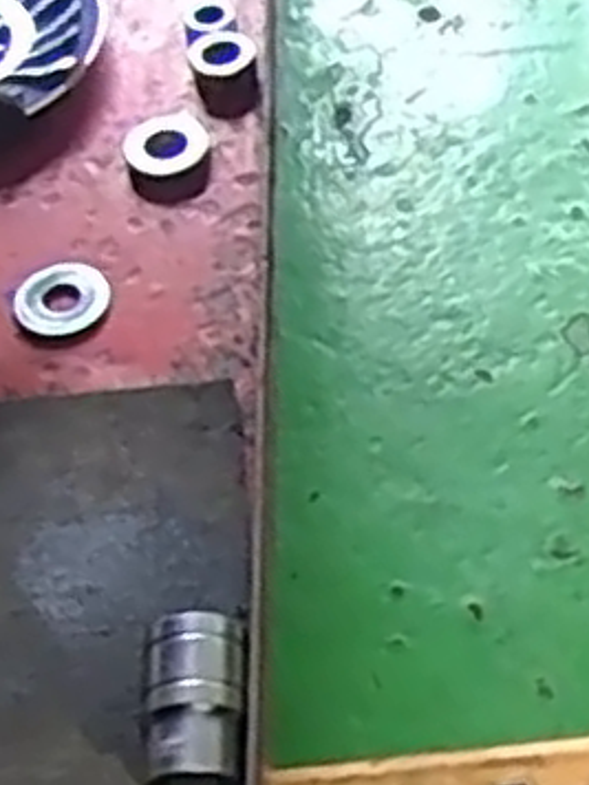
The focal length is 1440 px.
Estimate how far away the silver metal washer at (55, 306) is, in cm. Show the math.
Edge pixels: (10, 303), (111, 303)
Actual size ≈ 3.1 cm
Size in pixels = 111 − 10 = 101 px
Distance = focal length × actual size / size in pixels = 1440 × 3.1 / 101 = 44.2 cm
